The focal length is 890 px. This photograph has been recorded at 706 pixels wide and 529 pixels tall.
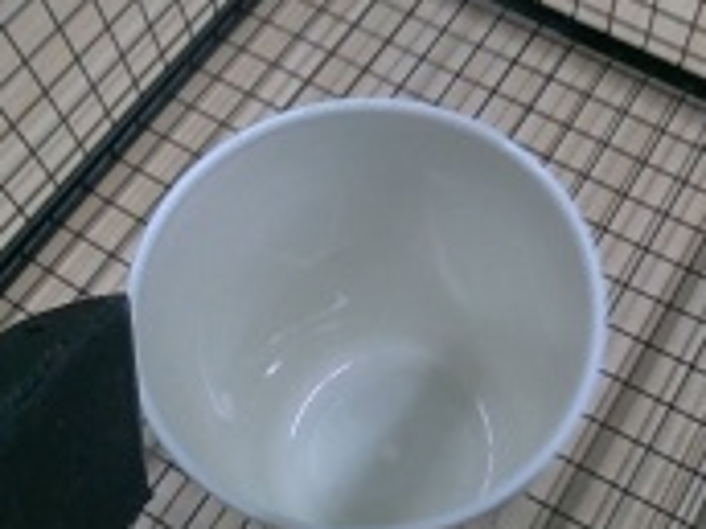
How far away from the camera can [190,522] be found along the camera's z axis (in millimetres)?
228

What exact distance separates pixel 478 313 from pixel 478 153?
0.207 feet

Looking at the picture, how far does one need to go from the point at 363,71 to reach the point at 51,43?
4.04 inches

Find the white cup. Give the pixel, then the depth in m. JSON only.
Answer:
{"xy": [371, 346], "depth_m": 0.237}

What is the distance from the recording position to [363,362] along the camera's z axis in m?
0.239

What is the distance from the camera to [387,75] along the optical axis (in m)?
0.286

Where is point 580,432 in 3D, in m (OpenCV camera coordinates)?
(0.061, 0.045, 0.233)

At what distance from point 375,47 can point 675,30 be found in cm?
9.9

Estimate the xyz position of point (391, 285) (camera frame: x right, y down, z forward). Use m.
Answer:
(0.010, 0.005, 0.209)

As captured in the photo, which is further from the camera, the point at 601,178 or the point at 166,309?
the point at 601,178

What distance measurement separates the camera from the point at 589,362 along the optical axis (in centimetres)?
12.5

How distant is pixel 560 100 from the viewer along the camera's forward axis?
10.95 inches

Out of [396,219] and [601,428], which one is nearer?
[396,219]

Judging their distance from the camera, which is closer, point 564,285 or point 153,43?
point 564,285

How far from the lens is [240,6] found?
29.5 centimetres

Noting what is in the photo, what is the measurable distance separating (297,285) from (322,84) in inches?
4.26

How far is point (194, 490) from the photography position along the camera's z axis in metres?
0.232

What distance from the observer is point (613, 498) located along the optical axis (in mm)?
225
